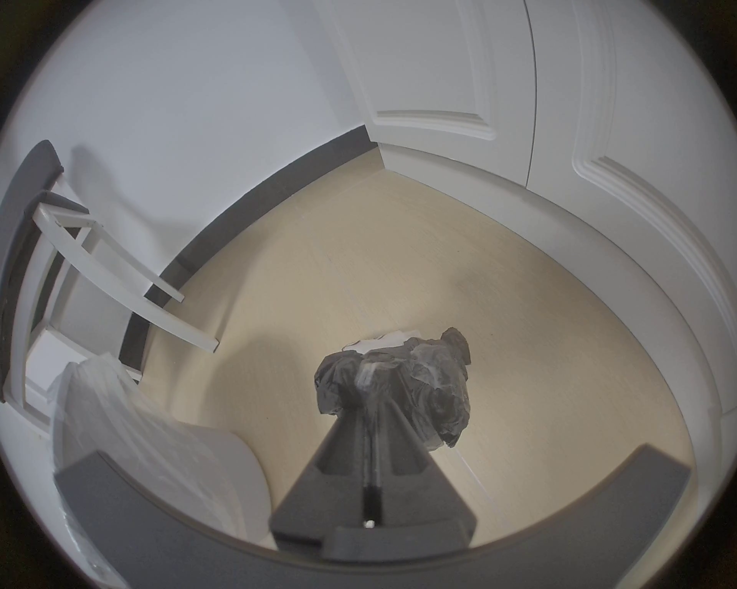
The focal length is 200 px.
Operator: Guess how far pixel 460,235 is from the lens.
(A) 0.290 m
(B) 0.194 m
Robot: A
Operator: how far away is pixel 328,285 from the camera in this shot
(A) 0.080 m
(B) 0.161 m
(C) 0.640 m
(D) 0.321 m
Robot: D
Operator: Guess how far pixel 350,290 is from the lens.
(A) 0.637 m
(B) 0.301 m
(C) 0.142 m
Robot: B
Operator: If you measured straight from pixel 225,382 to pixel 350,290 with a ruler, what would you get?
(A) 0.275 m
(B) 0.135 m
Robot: A
